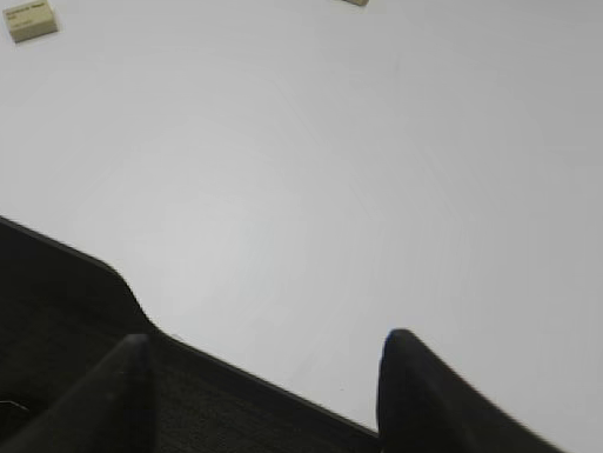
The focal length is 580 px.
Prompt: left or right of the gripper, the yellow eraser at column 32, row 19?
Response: Left.

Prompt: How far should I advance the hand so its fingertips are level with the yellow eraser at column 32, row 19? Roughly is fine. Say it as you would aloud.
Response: Thirteen inches.

